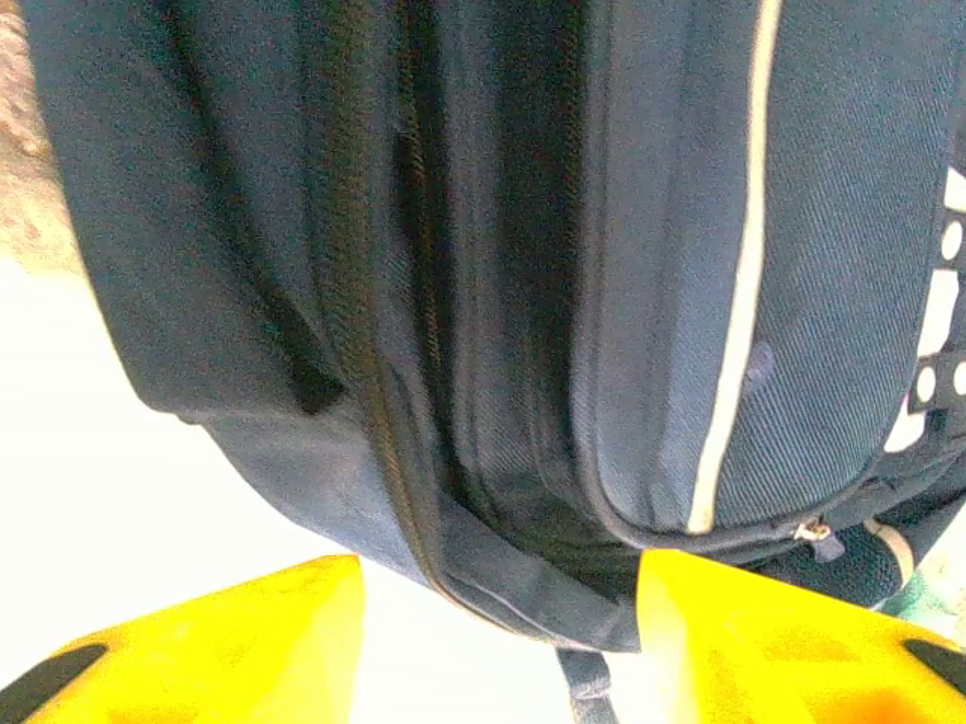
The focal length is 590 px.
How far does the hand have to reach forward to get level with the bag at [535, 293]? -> 5.6cm
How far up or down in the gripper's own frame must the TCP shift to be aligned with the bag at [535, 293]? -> 2.9cm up
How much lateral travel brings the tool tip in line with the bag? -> 0.8cm to the right
